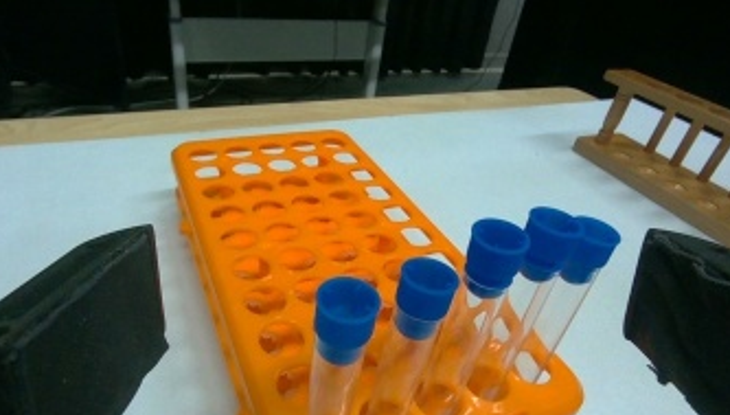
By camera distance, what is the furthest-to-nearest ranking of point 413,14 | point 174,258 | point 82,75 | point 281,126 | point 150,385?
point 413,14, point 82,75, point 281,126, point 174,258, point 150,385

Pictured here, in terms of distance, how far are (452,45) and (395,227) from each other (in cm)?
260.3

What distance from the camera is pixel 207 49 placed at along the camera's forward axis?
169.6 centimetres

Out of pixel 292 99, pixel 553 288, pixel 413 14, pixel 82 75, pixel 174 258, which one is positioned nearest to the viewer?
pixel 553 288

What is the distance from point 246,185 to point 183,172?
3.9cm

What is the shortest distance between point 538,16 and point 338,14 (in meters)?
0.930

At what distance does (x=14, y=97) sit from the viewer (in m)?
1.748

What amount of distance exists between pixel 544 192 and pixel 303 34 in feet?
5.168

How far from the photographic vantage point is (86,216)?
1.005ft

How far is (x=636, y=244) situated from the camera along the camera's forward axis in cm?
37.6

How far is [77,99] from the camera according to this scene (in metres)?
1.769

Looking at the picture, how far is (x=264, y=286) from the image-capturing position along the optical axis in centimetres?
20.9

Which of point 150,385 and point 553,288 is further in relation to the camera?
point 150,385

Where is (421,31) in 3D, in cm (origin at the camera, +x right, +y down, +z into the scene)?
(29.5, -91.1, 252.8)

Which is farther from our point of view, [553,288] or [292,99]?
[292,99]

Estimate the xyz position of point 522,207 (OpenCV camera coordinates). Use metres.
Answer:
(0.130, 0.000, 0.398)

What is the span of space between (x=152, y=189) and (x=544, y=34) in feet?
4.747

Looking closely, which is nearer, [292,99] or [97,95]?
[97,95]

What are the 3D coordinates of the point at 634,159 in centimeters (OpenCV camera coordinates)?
(26.4, -4.7, 47.6)

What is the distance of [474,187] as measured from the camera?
41.4cm

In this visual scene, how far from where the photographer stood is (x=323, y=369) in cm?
12.6

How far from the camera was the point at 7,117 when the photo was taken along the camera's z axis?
1.592 metres

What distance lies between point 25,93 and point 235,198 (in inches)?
79.30
